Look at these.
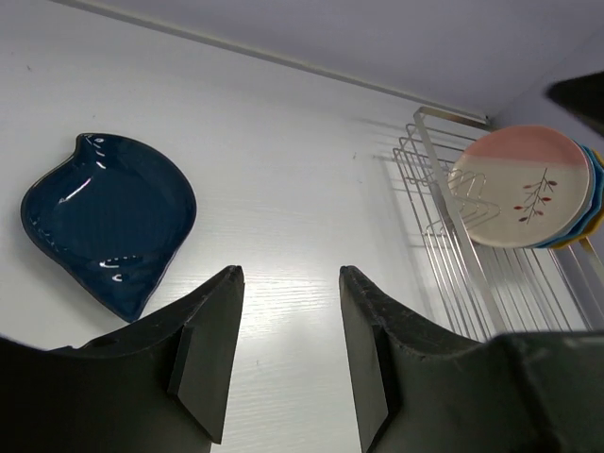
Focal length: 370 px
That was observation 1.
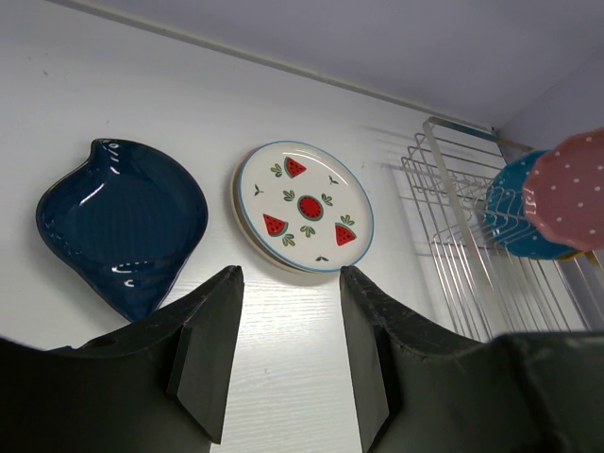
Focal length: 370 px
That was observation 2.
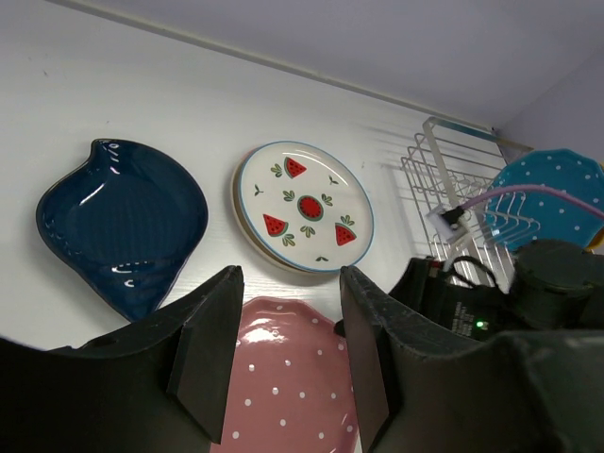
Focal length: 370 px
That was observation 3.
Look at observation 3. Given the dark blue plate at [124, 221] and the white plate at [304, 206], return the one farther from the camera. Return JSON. {"value": "white plate"}
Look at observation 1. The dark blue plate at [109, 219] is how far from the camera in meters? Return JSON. {"value_m": 0.376}
